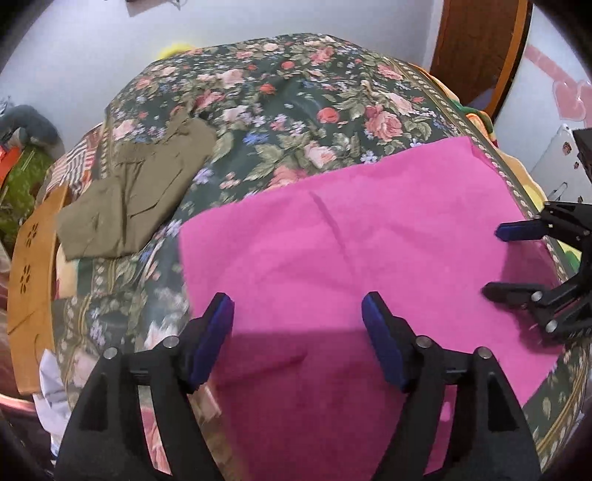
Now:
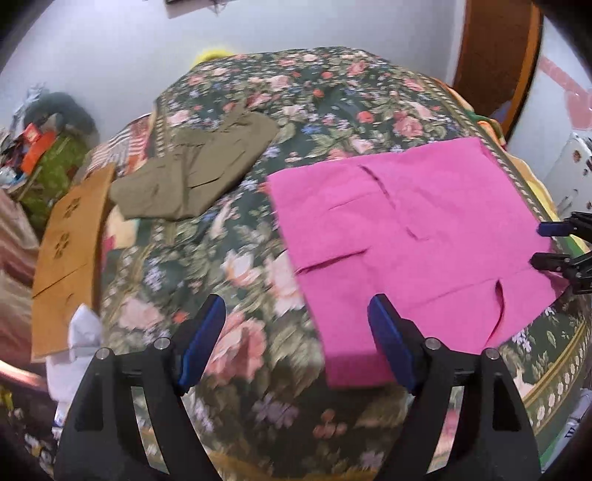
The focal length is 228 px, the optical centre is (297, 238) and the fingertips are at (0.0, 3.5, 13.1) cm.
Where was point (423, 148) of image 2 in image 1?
[401, 155]
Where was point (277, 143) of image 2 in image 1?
[211, 161]
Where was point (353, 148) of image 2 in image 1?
[310, 161]
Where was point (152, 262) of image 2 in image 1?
[93, 314]
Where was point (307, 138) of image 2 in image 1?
[249, 152]
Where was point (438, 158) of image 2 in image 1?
[420, 167]
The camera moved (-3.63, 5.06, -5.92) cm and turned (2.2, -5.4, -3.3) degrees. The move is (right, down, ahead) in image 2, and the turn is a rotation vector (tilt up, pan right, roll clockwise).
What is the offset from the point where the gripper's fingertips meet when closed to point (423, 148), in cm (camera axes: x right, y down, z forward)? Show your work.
Match in image 1: (401, 155)
Lens distortion: too large to triangulate
Depth by eye ≈ 25.2 cm
Right of the camera ≈ 16.6 cm
Down from the camera ≈ -11.9 cm
From the fingertips = (right, down, depth) - fingertips = (16.6, -11.9, 25.2) - (0.0, 3.5, 13.1) = (16.6, -15.4, 12.1) cm
If I closed now, would that point be between the fingertips? no
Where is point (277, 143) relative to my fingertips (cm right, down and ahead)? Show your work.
Match in image 1: (211, 161)
Lens distortion: too large to triangulate
Depth by eye ≈ 27.5 cm
Right of the camera ≈ -2.6 cm
Down from the camera ≈ -12.3 cm
From the fingertips = (right, down, depth) - fingertips = (-2.6, -12.3, 27.5) - (0.0, 3.5, 13.1) = (-2.6, -15.8, 14.4) cm
If I closed now, would that point be between the fingertips? no
